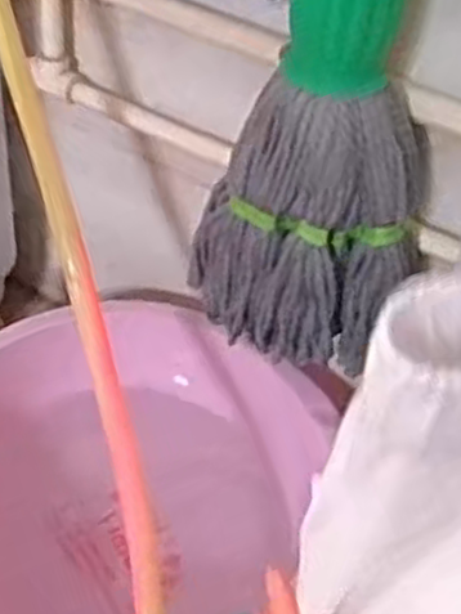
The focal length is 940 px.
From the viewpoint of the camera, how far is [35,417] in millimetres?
934

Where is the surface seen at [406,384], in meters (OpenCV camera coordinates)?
(0.049, 0.021, 0.267)

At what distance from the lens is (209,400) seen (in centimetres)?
92.3

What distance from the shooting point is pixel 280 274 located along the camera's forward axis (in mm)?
739

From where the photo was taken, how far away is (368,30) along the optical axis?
0.61m

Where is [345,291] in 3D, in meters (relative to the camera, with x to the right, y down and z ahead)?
(0.090, -0.013, 0.740)

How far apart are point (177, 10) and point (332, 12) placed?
0.20 m

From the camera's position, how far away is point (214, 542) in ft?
3.01

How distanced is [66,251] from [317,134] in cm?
22.3

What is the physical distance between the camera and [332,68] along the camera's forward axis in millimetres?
629

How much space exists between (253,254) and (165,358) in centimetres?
20.4

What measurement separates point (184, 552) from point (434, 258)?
378mm

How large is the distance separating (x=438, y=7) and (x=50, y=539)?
599mm

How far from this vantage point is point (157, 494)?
0.92 meters

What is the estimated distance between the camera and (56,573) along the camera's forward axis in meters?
0.91

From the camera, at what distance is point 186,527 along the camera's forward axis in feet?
3.02

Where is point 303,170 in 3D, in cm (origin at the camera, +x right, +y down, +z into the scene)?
(5.2, -9.8, 67.0)
